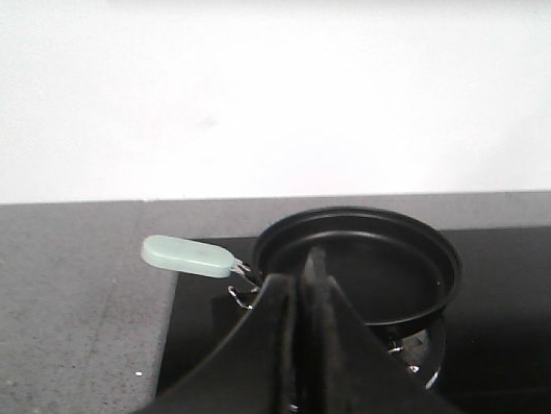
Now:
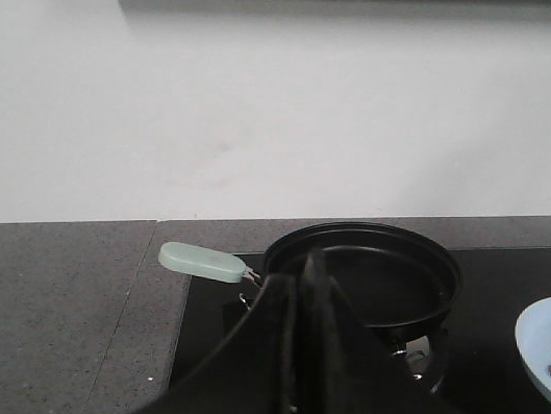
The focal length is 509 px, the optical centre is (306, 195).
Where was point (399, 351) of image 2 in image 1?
[396, 349]
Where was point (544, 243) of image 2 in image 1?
[541, 220]
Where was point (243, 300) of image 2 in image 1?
[233, 294]
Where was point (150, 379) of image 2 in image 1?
[139, 373]
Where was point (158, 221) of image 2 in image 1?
[145, 201]
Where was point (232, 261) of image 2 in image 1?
[220, 254]
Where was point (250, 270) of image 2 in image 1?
[239, 263]
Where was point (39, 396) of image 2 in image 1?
[23, 395]
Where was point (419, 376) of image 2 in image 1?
[416, 369]
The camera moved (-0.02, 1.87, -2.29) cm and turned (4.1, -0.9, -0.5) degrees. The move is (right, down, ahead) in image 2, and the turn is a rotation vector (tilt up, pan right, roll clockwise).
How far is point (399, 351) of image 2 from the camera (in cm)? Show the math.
Match in image 1: (396, 349)
Lens distortion: small
Corrected for the turn = (396, 349) rotated by (-4.1, 0.9, 0.5) degrees = (405, 391)
Shift in y = 391 - 351 = 40 px
Pixels from centre = 391 - 195 = 196 px
Depth = (focal length * move down - pixels from centre * move ahead) / shift = (509 * 1.87 - 196 * (-2.29)) / 40 = (951.83 - (-448.84)) / 40 = 1400.67 / 40 = 35.0 cm
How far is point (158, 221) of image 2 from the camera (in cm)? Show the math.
Match in image 1: (145, 201)
Lens distortion: small
Corrected for the turn = (145, 201) rotated by (-4.1, 0.9, 0.5) degrees = (153, 236)
Shift in y = 236 - 221 = 15 px
Pixels from centre = 236 - 195 = 41 px
Depth = (focal length * move down - pixels from centre * move ahead) / shift = (509 * 1.87 - 41 * (-2.29)) / 15 = (951.83 - (-93.89)) / 15 = 1045.72 / 15 = 69.7 cm
